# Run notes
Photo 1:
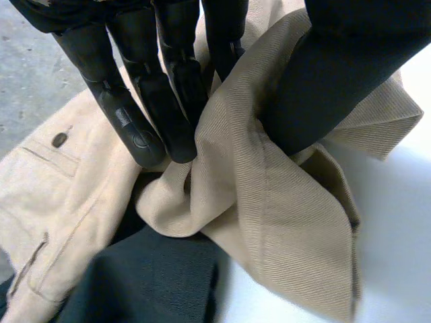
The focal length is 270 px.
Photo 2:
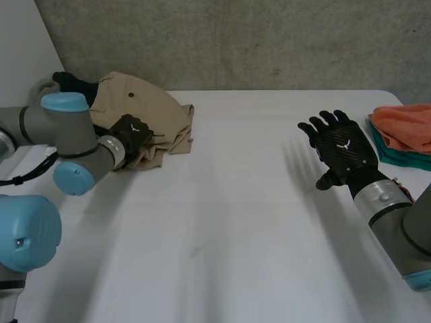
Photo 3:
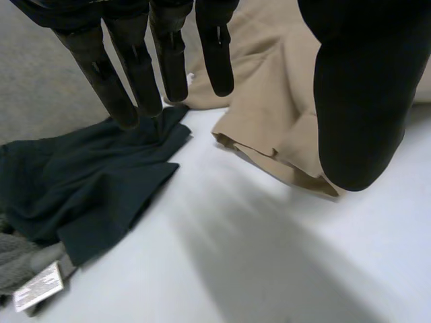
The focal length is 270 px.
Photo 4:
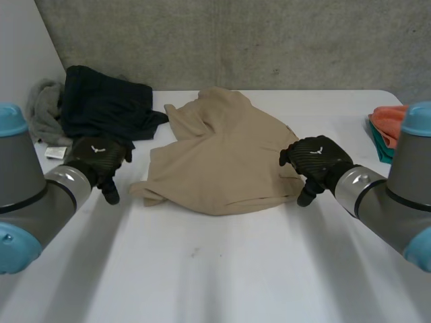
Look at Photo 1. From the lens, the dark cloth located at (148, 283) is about 5.7 in away.
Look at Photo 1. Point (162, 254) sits 5.8 in from the camera.
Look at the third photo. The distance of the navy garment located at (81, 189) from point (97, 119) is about 13.5 in.
